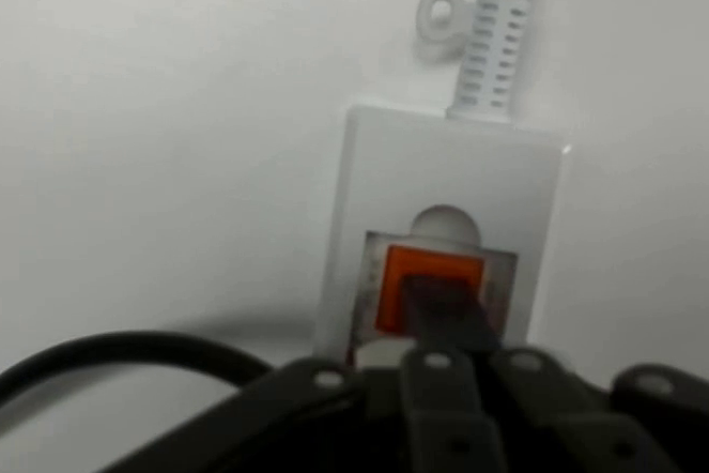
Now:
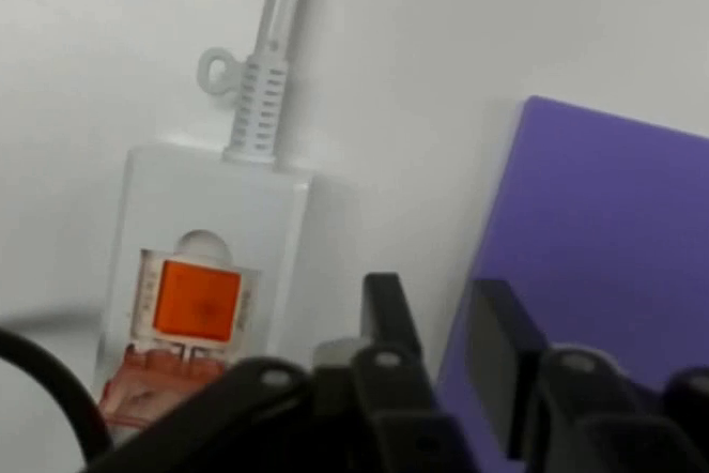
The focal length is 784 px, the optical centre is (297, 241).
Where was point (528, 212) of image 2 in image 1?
out of view
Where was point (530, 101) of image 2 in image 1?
out of view
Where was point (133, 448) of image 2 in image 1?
on the gripper
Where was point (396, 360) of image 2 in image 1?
on the gripper
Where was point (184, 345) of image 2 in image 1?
hidden
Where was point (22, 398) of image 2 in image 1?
hidden
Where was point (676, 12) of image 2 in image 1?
out of view
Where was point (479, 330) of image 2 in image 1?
on the gripper
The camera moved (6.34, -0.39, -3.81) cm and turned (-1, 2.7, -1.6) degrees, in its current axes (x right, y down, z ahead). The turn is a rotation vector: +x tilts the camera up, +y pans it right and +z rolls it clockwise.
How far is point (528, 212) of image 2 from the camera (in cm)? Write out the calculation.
In image 1: out of view, so can't triangulate
Depth by eye ≈ 24.3 cm
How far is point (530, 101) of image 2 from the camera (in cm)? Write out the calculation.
In image 1: out of view, so can't triangulate
Depth by eye ≈ 23.7 cm
